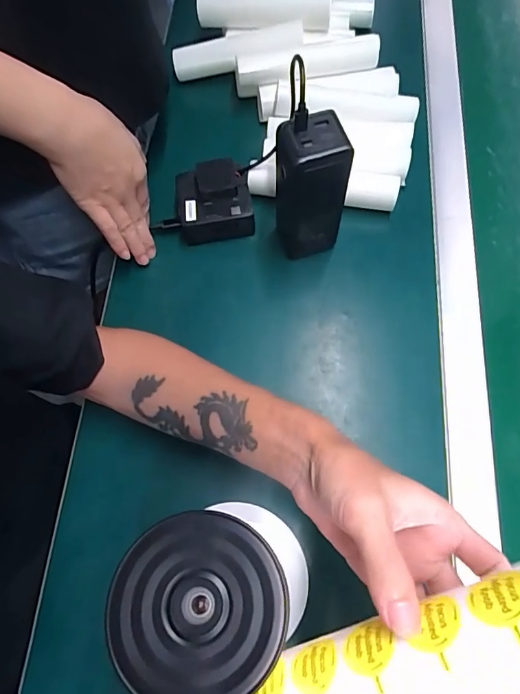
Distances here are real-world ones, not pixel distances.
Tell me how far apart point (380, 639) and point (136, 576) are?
0.120 meters

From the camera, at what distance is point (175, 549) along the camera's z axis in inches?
8.08

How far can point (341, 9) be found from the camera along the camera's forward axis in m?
0.587

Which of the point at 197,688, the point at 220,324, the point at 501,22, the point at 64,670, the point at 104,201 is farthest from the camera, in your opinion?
the point at 501,22

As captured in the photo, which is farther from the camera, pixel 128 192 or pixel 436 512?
pixel 128 192

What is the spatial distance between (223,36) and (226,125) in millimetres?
96

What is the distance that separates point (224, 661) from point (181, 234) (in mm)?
403

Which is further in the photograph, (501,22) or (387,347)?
(501,22)

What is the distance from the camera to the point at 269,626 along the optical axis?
7.35 inches

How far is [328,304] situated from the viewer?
0.458 metres

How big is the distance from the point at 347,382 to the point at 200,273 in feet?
0.663

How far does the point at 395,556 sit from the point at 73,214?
0.426 metres

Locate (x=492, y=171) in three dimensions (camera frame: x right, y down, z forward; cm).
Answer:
(27.4, -20.4, 51.9)

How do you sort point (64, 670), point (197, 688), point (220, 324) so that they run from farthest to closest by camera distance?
point (220, 324) → point (64, 670) → point (197, 688)

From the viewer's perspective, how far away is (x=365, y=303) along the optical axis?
1.478ft

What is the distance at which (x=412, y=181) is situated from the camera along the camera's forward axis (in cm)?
49.3

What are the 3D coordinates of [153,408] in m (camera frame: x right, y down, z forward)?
(-0.084, 0.049, 0.333)

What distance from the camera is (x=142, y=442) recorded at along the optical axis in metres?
0.377

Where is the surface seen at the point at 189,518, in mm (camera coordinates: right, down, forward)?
(-36, 87, 210)

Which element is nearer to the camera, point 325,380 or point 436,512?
point 436,512

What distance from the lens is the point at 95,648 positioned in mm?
332

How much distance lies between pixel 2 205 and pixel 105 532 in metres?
0.315

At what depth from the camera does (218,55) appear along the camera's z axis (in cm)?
55.7
